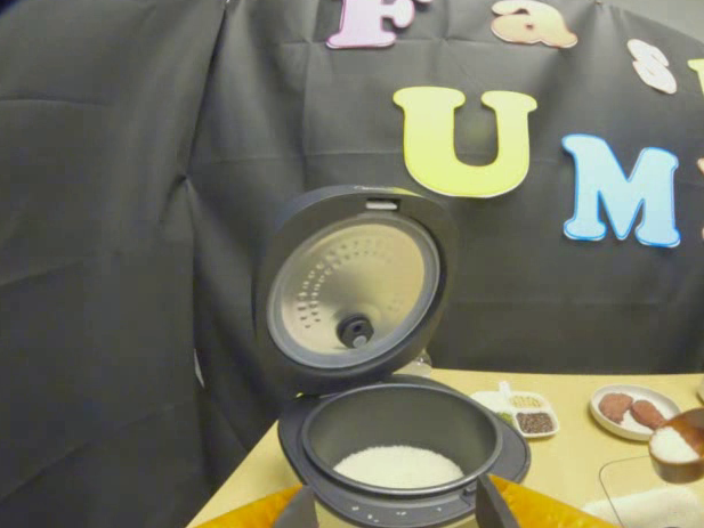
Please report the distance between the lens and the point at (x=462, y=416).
roughly 40.0 centimeters
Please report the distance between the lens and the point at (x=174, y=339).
roughly 81.6 centimeters
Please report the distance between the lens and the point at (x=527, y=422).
roughly 55.5 centimeters
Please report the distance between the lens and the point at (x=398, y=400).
roughly 45.1 centimeters
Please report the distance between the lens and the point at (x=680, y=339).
roughly 74.1 centimeters
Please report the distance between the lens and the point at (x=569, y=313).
roughly 82.2 centimeters
